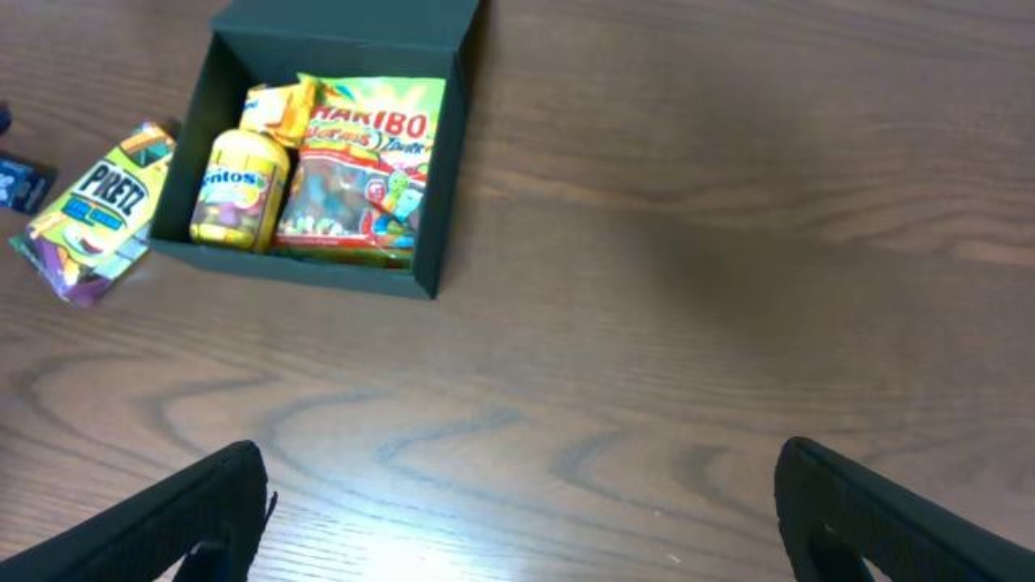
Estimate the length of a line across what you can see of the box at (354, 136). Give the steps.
Actual span ≈ 21.1 cm
Edge pixels: (188, 112), (460, 152)
Span in the image = √((460 − 188)² + (152 − 112)²) = 275 px
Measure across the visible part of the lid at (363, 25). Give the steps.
Actual span ≈ 20.0 cm
Edge pixels: (212, 25), (468, 25)
Span in the image = 468 − 212 = 256 px
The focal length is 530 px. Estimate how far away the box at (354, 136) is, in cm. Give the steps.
Distance = focal length × actual span ÷ span in the image = 530 × 21.1 ÷ 275 = 40.7 cm
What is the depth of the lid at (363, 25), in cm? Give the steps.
Distance = focal length × actual span ÷ span in the image = 530 × 20.0 ÷ 256 = 41.4 cm
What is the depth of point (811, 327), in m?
0.422
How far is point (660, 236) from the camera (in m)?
0.443
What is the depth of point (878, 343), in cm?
41.7
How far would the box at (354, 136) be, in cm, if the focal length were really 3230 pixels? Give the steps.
Distance = focal length × actual span ÷ span in the image = 3230 × 21.1 ÷ 275 = 247.8 cm
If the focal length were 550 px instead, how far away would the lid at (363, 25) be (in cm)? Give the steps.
Distance = focal length × actual span ÷ span in the image = 550 × 20.0 ÷ 256 = 43.0 cm
